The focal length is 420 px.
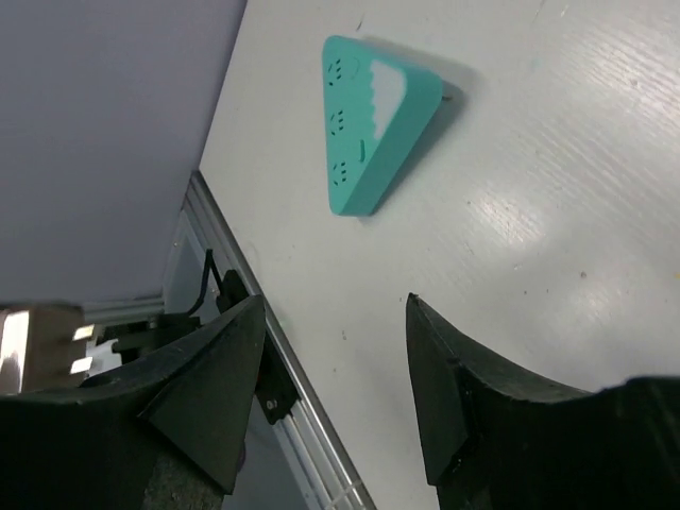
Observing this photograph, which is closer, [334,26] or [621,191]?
[621,191]

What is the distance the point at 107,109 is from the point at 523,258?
526 millimetres

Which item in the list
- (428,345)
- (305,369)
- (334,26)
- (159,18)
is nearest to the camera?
(428,345)

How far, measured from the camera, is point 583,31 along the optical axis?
22.9 centimetres

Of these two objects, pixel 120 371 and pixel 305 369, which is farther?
pixel 305 369

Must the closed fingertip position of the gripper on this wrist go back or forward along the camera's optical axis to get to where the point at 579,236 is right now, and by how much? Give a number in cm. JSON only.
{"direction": "forward", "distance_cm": 8.7}

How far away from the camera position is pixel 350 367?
395mm

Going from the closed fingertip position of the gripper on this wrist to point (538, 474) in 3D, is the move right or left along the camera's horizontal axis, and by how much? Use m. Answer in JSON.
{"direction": "right", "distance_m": 0.028}

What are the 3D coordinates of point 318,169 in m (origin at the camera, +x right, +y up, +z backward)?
(-0.030, 0.084, -0.421)

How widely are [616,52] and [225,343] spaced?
24.3cm

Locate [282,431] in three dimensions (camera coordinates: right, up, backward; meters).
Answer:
(-0.078, -0.210, -0.488)

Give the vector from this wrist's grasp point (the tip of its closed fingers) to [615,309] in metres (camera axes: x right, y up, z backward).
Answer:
(0.150, -0.012, -0.075)

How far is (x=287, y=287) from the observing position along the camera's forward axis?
1.548 ft

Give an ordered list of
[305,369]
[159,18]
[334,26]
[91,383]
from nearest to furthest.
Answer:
[91,383] → [334,26] → [305,369] → [159,18]

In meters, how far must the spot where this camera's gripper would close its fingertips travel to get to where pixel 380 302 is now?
0.216

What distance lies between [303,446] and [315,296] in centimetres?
17.1

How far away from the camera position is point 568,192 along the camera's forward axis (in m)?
0.240

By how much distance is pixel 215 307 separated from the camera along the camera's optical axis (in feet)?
2.012

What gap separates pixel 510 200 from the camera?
0.876 feet

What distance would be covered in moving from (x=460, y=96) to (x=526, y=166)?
7.3 centimetres

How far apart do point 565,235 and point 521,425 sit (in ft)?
0.740

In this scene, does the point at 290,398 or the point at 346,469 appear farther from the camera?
the point at 290,398

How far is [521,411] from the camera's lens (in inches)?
1.79

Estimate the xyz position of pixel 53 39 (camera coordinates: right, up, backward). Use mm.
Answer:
(-320, 231, -448)

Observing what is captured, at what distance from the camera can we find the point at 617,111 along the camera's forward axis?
8.62 inches

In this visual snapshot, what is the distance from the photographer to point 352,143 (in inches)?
12.77

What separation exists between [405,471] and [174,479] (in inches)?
12.48
